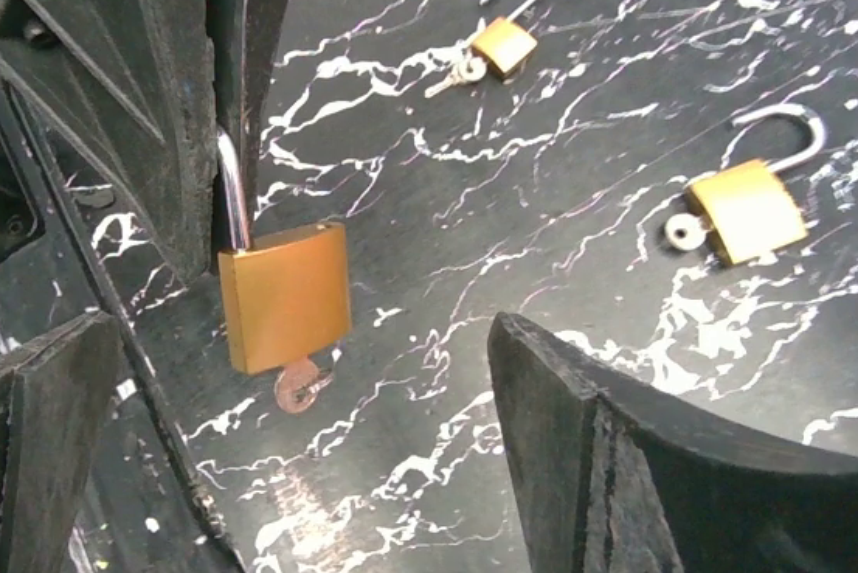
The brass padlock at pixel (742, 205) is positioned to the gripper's right.
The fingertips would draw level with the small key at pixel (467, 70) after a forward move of 26 centimeters.
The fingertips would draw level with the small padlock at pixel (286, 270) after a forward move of 2 centimeters.
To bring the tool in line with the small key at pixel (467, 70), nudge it right.
